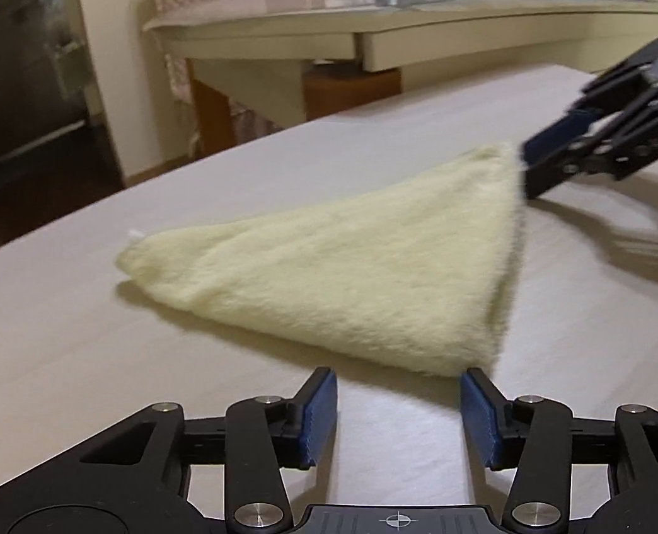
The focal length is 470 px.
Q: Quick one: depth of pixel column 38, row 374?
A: Approx. 202 millimeters
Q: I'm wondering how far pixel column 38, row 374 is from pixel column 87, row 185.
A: Approx. 2118 millimeters
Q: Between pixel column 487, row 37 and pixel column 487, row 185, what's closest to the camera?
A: Pixel column 487, row 185
